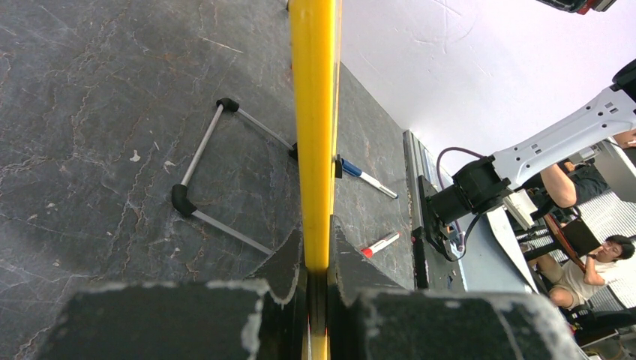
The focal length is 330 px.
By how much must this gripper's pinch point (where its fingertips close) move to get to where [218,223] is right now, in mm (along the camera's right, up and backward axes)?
(-80, -15, -105)

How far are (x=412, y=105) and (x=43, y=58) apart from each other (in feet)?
2.47

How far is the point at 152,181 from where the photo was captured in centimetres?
23.4

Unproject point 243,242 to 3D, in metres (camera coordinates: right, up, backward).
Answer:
(-0.066, -0.050, -0.266)

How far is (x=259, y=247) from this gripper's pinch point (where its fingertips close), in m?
0.14

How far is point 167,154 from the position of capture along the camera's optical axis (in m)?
0.26

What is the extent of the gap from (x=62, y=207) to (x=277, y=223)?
164 mm

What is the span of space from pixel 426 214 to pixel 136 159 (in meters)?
0.49

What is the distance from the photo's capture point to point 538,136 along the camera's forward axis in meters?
0.52

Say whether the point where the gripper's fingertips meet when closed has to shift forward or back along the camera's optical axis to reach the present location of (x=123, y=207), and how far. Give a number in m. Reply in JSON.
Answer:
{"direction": "forward", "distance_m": 0.059}

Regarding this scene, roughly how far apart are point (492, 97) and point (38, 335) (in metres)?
0.90

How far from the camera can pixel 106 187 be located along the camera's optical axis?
0.21 metres

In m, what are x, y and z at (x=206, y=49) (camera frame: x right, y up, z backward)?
(-0.135, 0.152, -0.374)

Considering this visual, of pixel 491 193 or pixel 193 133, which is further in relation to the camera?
pixel 491 193

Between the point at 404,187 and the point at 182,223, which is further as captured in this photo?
the point at 404,187

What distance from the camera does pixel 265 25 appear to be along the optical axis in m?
0.54

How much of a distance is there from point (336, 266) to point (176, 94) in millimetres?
275

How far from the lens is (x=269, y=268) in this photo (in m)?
0.09

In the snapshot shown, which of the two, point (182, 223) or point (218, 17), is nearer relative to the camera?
point (182, 223)

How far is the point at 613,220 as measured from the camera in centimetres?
211.8

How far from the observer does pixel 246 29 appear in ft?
1.57

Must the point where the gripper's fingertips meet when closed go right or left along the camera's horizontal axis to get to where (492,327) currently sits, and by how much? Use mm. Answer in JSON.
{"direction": "right", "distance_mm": 19}

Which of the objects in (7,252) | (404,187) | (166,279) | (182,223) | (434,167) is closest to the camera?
(7,252)

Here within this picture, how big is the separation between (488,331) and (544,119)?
97.4cm

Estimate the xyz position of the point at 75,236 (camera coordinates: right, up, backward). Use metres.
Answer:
(-0.139, -0.031, -0.181)

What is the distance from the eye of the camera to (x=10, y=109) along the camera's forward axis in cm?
19.1

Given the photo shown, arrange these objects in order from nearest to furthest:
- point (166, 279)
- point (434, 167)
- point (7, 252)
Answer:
point (7, 252) → point (166, 279) → point (434, 167)
